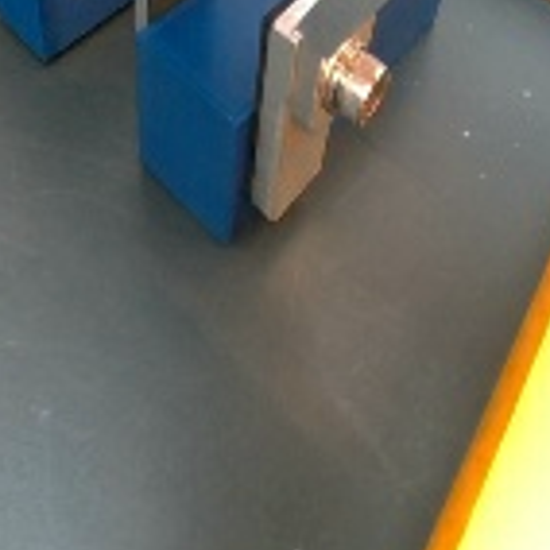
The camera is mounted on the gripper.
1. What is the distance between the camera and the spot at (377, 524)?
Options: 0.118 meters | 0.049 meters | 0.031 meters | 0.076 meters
0.118 meters
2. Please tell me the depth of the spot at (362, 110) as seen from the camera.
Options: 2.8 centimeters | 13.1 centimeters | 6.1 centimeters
13.1 centimeters
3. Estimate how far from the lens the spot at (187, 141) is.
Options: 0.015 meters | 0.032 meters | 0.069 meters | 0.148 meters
0.148 meters
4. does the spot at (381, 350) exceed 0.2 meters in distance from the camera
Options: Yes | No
No
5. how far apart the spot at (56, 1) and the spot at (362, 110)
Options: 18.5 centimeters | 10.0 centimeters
10.0 centimeters
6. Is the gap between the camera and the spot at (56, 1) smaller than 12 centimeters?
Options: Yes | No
No
